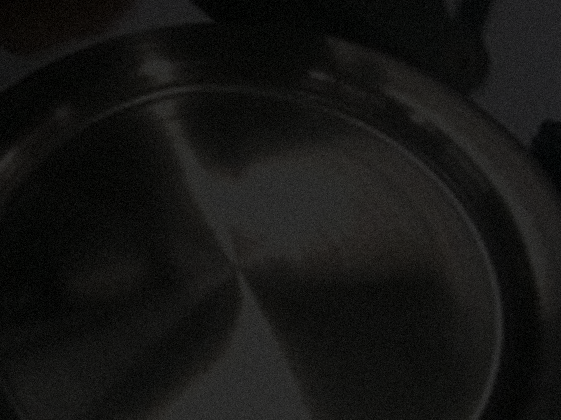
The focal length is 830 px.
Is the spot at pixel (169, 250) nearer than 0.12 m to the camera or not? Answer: yes
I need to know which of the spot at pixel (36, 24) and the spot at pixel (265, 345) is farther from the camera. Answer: The spot at pixel (36, 24), it's more distant.
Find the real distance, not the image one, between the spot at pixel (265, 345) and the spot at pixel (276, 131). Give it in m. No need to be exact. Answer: That's roughly 0.02 m.
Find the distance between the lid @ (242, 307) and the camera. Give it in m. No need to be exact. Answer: 0.08 m, roughly.
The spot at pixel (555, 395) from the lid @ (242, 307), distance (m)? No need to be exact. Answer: Approximately 0.03 m.
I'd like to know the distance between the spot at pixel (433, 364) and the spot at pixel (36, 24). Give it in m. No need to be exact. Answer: Roughly 0.12 m in a straight line.
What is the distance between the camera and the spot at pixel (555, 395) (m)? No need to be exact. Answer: 0.08 m.
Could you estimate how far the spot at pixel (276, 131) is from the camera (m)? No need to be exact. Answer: The depth is 0.08 m.
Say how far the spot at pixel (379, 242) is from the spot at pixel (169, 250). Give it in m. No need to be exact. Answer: About 0.02 m, straight-line.
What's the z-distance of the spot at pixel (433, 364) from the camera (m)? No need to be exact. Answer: About 0.08 m from the camera.
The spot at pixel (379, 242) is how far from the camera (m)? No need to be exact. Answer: That's 0.08 m.
